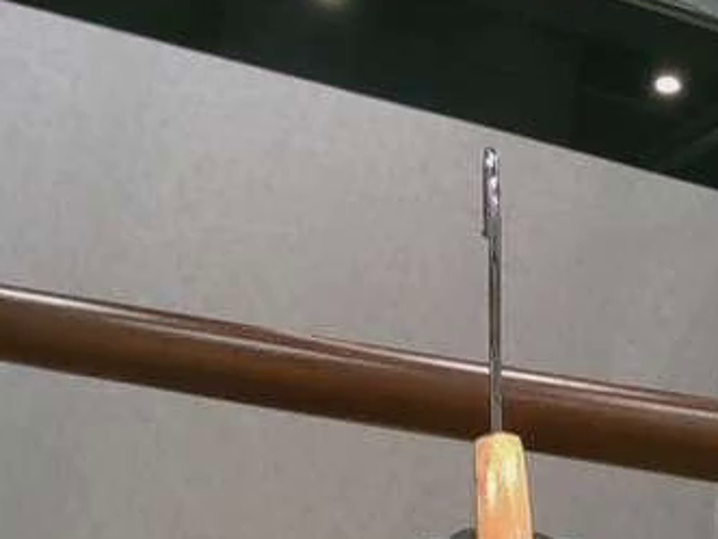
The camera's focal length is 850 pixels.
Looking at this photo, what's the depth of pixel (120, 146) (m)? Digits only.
1.181
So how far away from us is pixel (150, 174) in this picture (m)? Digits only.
1.177
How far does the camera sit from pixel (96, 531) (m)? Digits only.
1.131
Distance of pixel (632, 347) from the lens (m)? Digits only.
1.242
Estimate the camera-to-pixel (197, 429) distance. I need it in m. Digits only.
1.170
